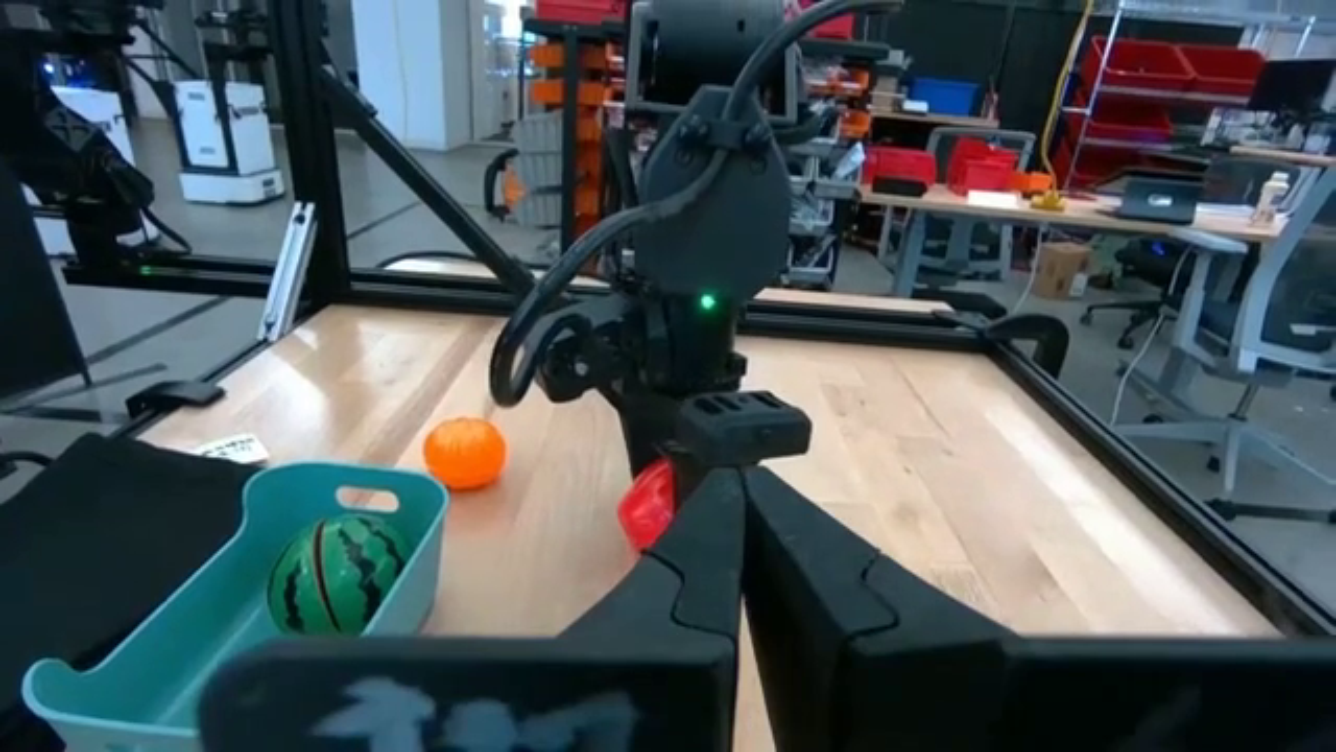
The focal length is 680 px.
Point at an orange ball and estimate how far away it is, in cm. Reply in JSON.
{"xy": [466, 441], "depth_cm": 43.3}
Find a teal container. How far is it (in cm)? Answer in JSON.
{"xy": [147, 698], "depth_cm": 26.9}
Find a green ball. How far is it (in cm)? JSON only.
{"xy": [341, 562], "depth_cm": 29.1}
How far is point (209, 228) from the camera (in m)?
3.27
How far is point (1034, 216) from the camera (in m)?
2.19
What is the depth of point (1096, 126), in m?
3.66
